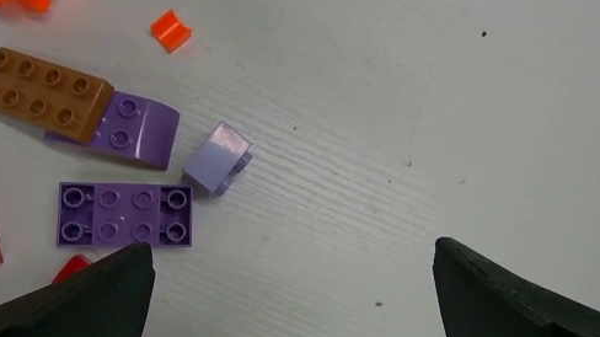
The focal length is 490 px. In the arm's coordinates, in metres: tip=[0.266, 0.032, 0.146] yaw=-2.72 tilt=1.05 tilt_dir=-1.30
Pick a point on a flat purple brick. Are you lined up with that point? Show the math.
Flat purple brick: pixel (126, 214)
Spot straight below the gripper: (245, 257)
Offset right in the picture ~ -0.061 m
Offset up in the picture ~ 0.021 m
Picture right, in the arm's axes = (cos(yaw), sin(yaw)) = (cos(-2.72), sin(-2.72)) = (-0.912, -0.409)
Picture up, in the arm's axes = (-sin(yaw), cos(yaw)) = (0.409, -0.912)
Move = offset right * picture right + offset up * picture up = -0.061 * (-0.912, -0.409) + 0.021 * (0.409, -0.912) = (0.064, 0.006) m
Target = tip + move = (0.266, 0.032) + (0.064, 0.006) = (0.330, 0.038) m
Length of the move = sqrt(0.064**2 + 0.006**2) = 0.064 m
Lined up (within 0.02 m)? 0.064 >= 0.02, so no
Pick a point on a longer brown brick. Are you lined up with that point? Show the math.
Longer brown brick: pixel (42, 87)
Spot straight below the gripper: (245, 257)
Offset right in the picture ~ -0.102 m
Offset up in the picture ~ 0.081 m
Picture right, in the arm's axes = (cos(yaw), sin(yaw)) = (cos(-2.72), sin(-2.72)) = (-0.912, -0.409)
Picture up, in the arm's axes = (-sin(yaw), cos(yaw)) = (0.409, -0.912)
Move = offset right * picture right + offset up * picture up = -0.102 * (-0.912, -0.409) + 0.081 * (0.409, -0.912) = (0.126, -0.032) m
Target = tip + move = (0.266, 0.032) + (0.126, -0.032) = (0.392, 0.000) m
Length of the move = sqrt(0.126**2 + (-0.032)**2) = 0.130 m
Lined up (within 0.02 m)? 0.130 >= 0.02, so no
